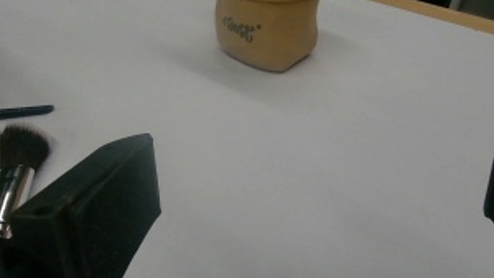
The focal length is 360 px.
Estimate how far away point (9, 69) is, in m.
0.276
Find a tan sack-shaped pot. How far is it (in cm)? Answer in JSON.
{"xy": [270, 12], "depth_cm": 25.1}
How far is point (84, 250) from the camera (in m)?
0.061
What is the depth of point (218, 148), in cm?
22.0
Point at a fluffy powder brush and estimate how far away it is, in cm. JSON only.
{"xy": [15, 166], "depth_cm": 19.0}
